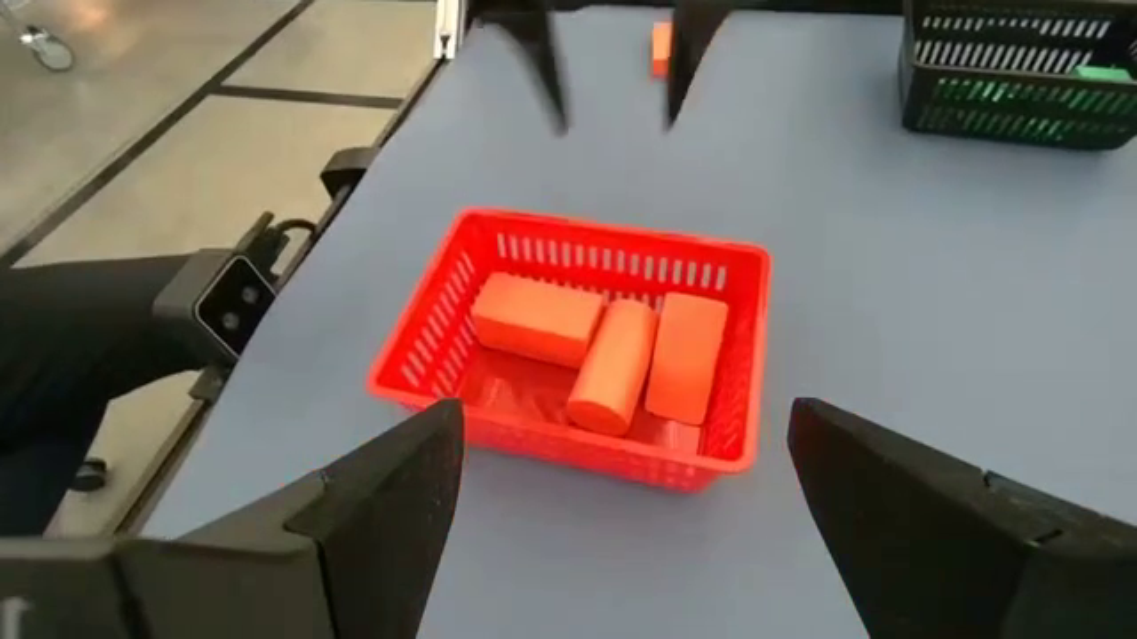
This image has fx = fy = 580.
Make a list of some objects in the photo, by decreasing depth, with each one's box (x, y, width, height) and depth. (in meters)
1. black plastic basket: [899, 0, 238, 149], 0.332 m
2. red plastic basket: [368, 209, 403, 283], 0.276 m
3. orange rectangular block: [471, 273, 133, 94], 0.268 m
4. orange rectangular block: [645, 293, 83, 131], 0.254 m
5. orange cylinder: [567, 300, 90, 137], 0.246 m

